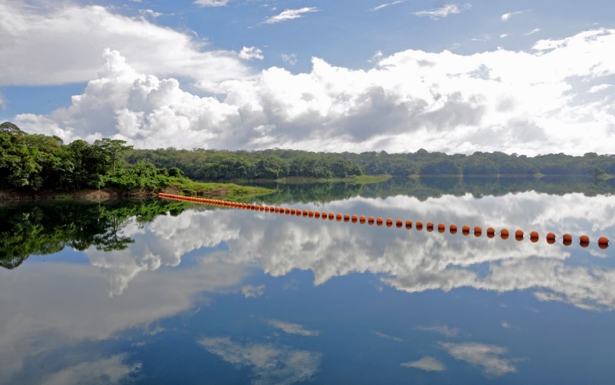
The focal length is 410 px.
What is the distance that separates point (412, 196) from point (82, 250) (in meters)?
35.2

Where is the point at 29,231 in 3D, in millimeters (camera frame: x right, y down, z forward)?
(-13696, 1921, 20266)

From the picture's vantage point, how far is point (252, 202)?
3588cm

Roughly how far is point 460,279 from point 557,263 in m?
4.24

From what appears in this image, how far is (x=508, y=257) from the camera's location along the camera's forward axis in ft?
47.3

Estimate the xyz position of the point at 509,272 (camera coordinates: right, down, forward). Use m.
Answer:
(6.14, 2.45, 12.52)

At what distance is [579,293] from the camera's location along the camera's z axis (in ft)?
35.3

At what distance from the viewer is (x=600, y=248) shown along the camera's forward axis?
16.2m

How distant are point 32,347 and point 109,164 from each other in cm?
3626

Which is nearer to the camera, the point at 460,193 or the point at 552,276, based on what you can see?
the point at 552,276

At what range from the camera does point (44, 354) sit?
7629 millimetres

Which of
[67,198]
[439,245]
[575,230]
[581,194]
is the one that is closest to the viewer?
[439,245]

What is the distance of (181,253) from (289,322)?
7726 millimetres

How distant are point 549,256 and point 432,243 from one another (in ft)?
13.7

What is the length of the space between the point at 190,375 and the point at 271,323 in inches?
90.3

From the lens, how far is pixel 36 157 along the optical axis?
35.3 m

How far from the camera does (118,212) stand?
27531mm

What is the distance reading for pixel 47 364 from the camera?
23.8 ft

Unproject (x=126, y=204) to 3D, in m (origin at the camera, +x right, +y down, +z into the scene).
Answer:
(-14.75, 0.98, 33.56)

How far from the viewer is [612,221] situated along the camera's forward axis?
23.2 m

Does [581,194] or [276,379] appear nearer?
[276,379]

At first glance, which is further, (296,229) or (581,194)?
(581,194)

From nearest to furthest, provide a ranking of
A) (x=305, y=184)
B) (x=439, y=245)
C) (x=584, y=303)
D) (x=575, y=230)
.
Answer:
(x=584, y=303) → (x=439, y=245) → (x=575, y=230) → (x=305, y=184)
